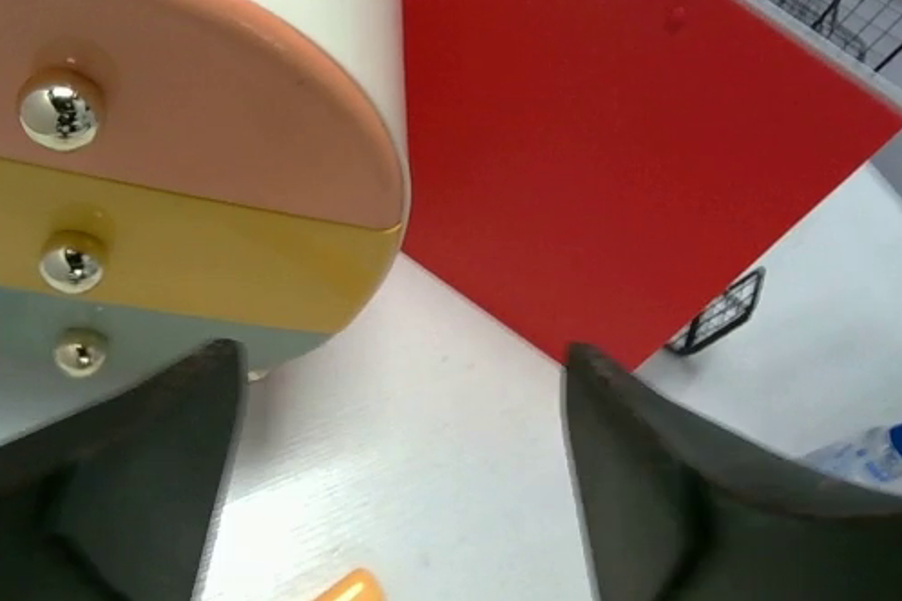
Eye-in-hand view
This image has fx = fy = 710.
Query: Starting your eye at the shiny metal ball knob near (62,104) in the image and moving it to the bottle near (882,453), does your gaze move right or left?
Result: right
Query: If the true camera distance of the bottle near (882,453) were mistakenly recorded as the distance of the shiny metal ball knob, would the recorded value for the shiny metal ball knob be too high or too low?
Result: too high
Query: Is `depth(the red folder) - depth(the shiny metal ball knob)` negative or positive?
Result: positive
Query: Horizontally speaking, is the red folder between the shiny metal ball knob and the right edge of the image?
Result: yes
Query: Packing a shelf left to right in the order shown in the photo, does the red folder go in before or after the bottle near (882,453)?
Result: before
